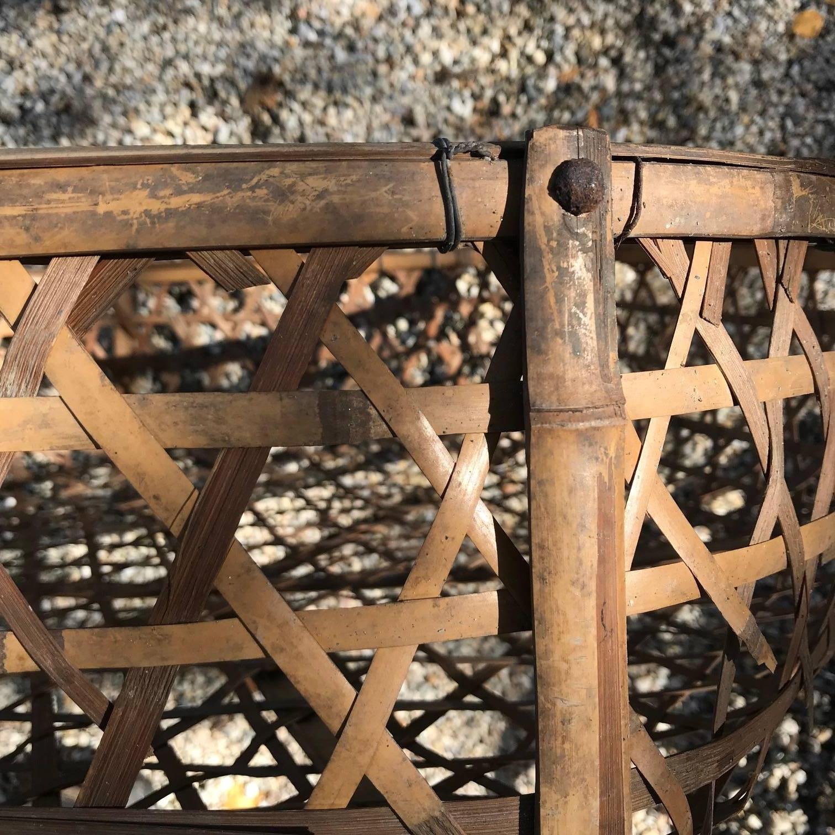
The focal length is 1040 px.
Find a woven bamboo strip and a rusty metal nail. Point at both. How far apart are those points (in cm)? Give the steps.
Woven bamboo strip: pixel (213, 524), depth: about 38.6 cm
Rusty metal nail: pixel (577, 186), depth: about 36.7 cm
Difference across the image: about 17.9 cm
Depth difference = 38.6 - 36.7 = 1.9 cm
Distance = sqrt(difference across the image^2 + depth difference^2) = sqrt(17.9^2 + 1.9^2) = 18.0 cm
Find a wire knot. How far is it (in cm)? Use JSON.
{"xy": [450, 184], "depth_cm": 37.3}
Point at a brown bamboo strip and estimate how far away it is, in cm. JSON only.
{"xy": [768, 517], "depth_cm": 44.4}
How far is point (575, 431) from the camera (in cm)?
37.9
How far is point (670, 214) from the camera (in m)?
0.39
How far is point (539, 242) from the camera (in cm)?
37.4
